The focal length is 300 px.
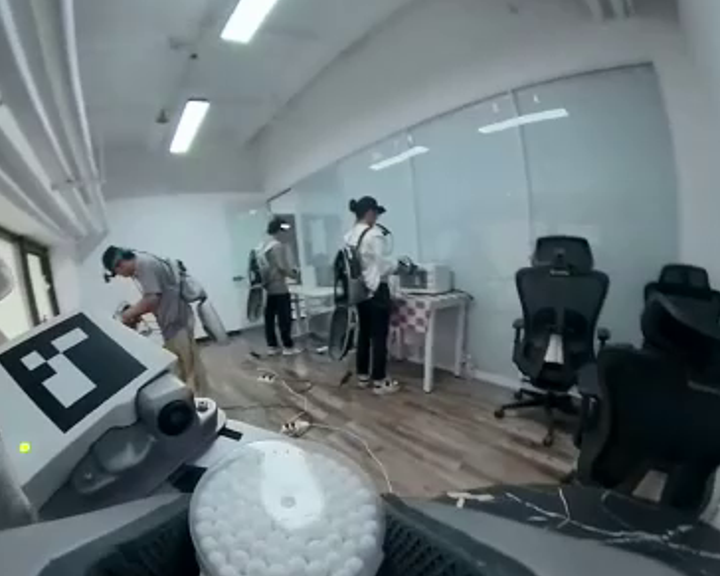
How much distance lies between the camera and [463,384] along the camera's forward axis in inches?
108.95

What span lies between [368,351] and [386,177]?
207.3 centimetres

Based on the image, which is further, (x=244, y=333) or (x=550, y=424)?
(x=244, y=333)

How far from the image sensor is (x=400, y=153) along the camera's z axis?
3.383 metres

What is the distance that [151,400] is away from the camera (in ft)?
0.354

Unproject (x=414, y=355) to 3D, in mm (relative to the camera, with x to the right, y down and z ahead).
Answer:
(641, 755, 3411)

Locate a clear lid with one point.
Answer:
[287, 533]

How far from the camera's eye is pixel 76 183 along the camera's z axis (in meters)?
2.058

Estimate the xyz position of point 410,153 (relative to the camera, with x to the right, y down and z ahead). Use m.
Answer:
(0.575, -1.465, 3.290)

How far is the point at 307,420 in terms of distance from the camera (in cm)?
211.9

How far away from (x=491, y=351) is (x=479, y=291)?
0.567 metres

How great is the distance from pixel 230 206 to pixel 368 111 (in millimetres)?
3120

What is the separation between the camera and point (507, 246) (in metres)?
2.655

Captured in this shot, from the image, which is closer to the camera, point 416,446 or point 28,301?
point 416,446

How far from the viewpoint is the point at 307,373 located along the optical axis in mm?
3127

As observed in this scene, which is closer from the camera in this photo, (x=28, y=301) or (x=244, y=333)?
(x=28, y=301)

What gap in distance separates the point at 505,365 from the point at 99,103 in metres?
5.571

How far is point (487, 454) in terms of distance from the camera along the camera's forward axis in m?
1.665
